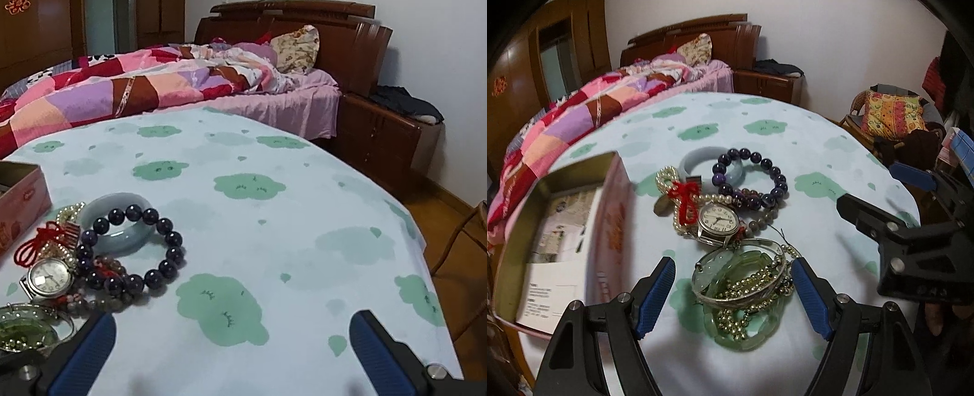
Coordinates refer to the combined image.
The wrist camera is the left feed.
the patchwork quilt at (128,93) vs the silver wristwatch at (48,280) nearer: the silver wristwatch
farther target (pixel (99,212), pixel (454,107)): pixel (454,107)
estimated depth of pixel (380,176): 142.3 cm
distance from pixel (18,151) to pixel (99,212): 28.6 cm
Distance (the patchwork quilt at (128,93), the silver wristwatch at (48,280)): 95.2 cm
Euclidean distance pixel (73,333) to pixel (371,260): 21.6 cm
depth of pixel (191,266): 19.4 cm
